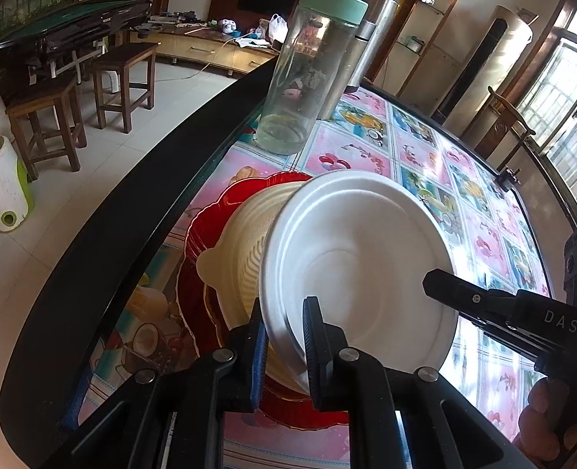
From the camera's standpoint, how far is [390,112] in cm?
54.0

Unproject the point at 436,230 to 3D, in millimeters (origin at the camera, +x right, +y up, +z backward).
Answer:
(97, 3, -151)

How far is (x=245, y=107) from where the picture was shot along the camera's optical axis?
1.125 feet

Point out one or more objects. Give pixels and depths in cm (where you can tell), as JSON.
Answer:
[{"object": "white foam bowl", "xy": [362, 264], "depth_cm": 16.7}, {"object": "cream ribbed bowl", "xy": [240, 256], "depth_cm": 13.9}, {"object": "red scalloped plate", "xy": [202, 231], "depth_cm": 16.9}, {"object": "green lid", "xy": [332, 4]}]

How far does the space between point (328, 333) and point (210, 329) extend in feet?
0.27

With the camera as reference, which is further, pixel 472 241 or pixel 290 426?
pixel 472 241

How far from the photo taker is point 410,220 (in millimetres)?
158

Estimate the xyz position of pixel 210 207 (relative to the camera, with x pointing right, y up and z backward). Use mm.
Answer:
(-55, 19, -178)

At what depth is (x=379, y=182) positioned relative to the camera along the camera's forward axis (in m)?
0.15

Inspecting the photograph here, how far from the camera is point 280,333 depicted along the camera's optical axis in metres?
0.10

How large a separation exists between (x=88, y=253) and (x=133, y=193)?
7.3 centimetres

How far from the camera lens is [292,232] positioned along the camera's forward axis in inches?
4.88

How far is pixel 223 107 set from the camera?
332 millimetres

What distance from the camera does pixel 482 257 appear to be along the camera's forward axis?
338mm

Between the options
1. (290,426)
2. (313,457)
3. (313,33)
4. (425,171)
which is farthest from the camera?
(425,171)

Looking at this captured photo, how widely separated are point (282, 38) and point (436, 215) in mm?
2196

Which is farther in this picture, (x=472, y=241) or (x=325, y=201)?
(x=472, y=241)

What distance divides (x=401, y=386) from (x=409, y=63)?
8.043 feet
